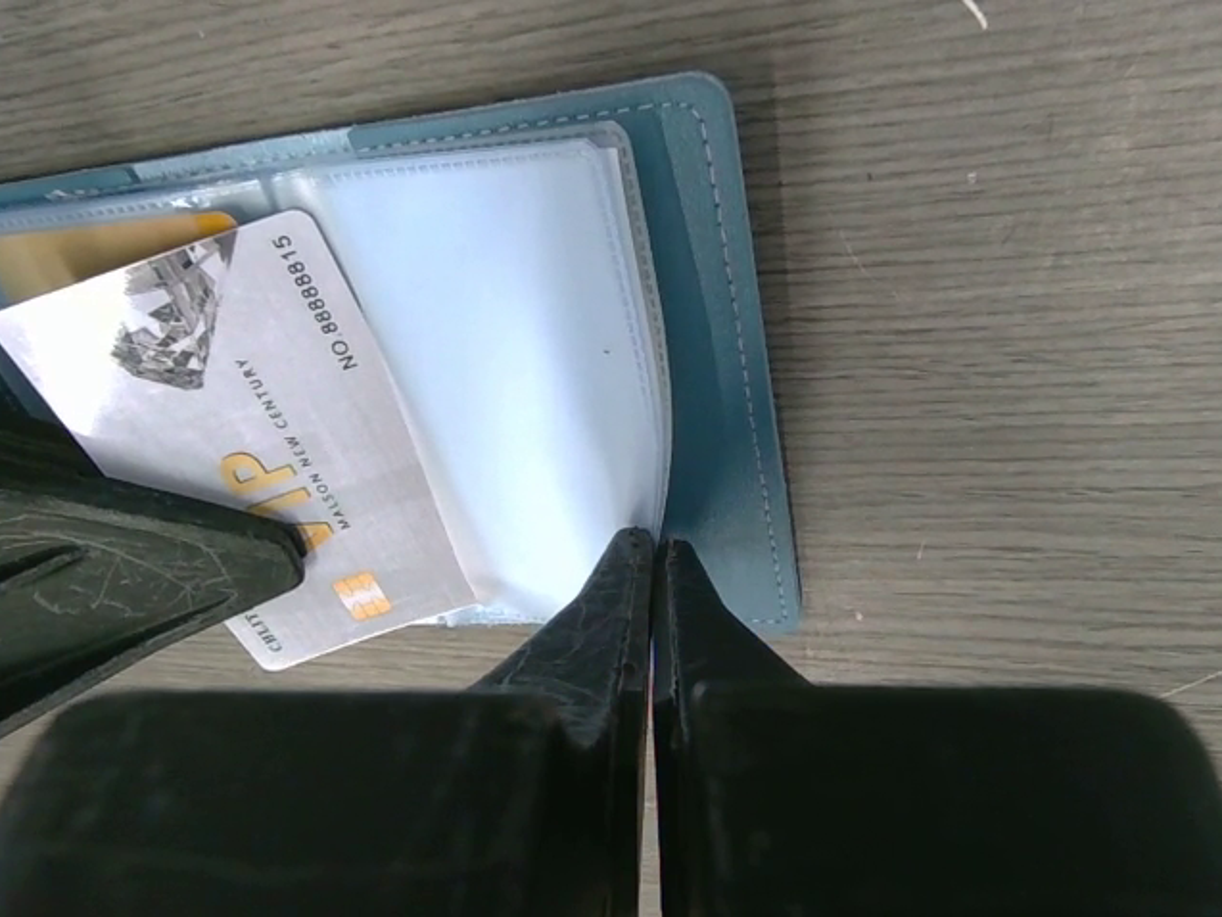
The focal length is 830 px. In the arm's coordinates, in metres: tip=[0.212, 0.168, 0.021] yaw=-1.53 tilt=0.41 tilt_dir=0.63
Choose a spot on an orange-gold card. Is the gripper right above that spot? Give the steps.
Orange-gold card: pixel (41, 259)
Spot straight below the gripper: (669, 518)
Offset right in the image: about -0.108 m
Offset up in the image: about 0.048 m
Image right, in the arm's axes = (cos(yaw), sin(yaw)) = (cos(-1.53), sin(-1.53)) = (0.041, -0.999)
Image up, in the arm's axes = (-sin(yaw), cos(yaw)) = (0.999, 0.041)
Move = offset right * image right + offset up * image up = -0.108 * (0.041, -0.999) + 0.048 * (0.999, 0.041) = (0.044, 0.110) m
New position = tip + move = (0.212, 0.168) + (0.044, 0.110) = (0.256, 0.278) m
Length of the move = sqrt(0.044^2 + 0.110^2) = 0.118 m
Lined up (within 0.02 m)? 0.118 >= 0.02, so no
